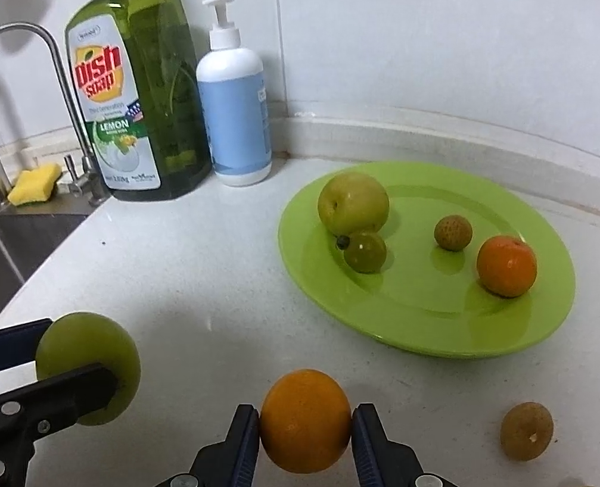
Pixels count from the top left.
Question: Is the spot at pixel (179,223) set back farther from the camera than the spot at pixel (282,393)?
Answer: Yes

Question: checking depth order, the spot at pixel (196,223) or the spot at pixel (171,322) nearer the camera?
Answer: The spot at pixel (171,322)

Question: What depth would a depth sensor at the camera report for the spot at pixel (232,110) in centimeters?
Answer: 30.8 centimeters

